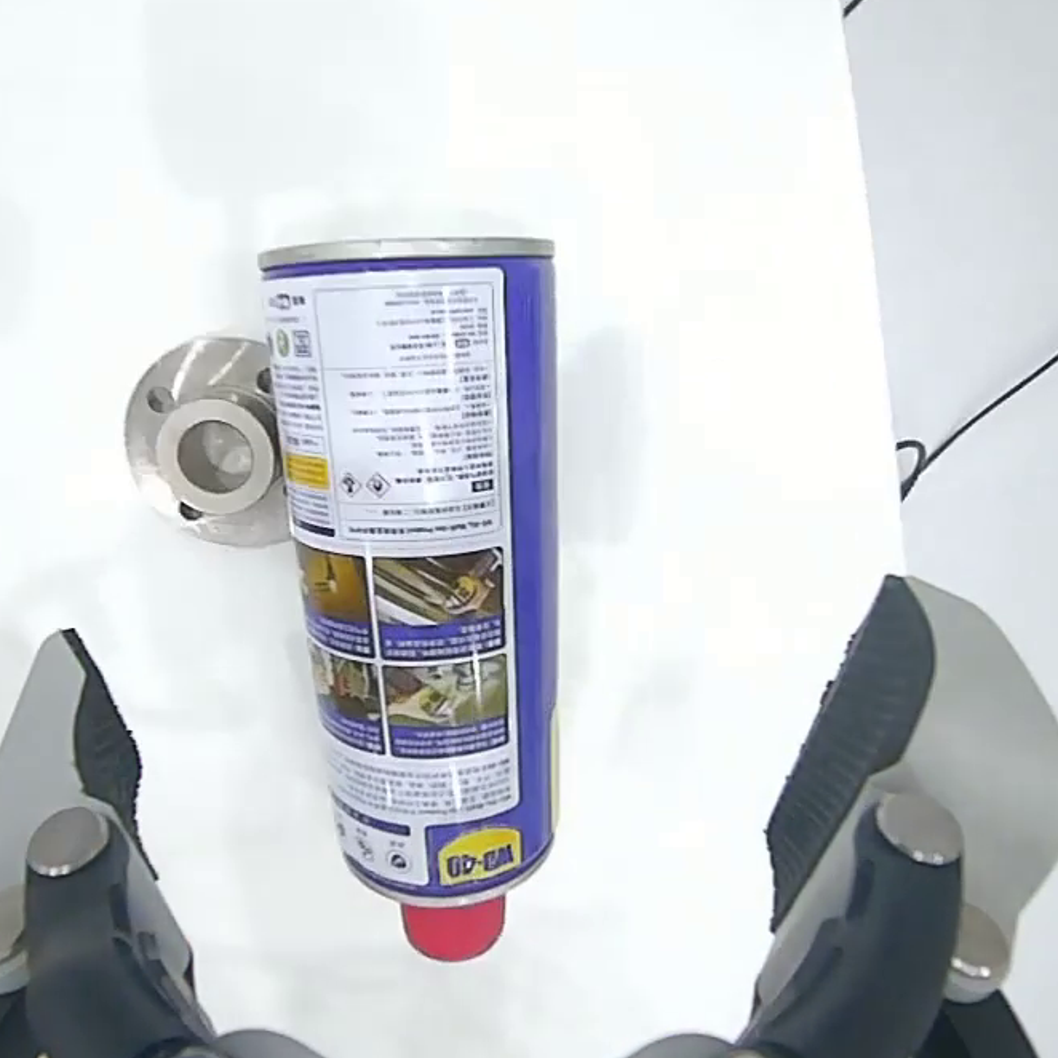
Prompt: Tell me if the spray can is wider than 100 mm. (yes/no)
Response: no

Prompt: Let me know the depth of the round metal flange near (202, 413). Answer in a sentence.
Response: The camera sees the round metal flange near (202, 413) at a depth of 192 mm.

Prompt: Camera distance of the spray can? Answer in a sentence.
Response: Along the camera's viewing axis, the spray can is 147 mm out.

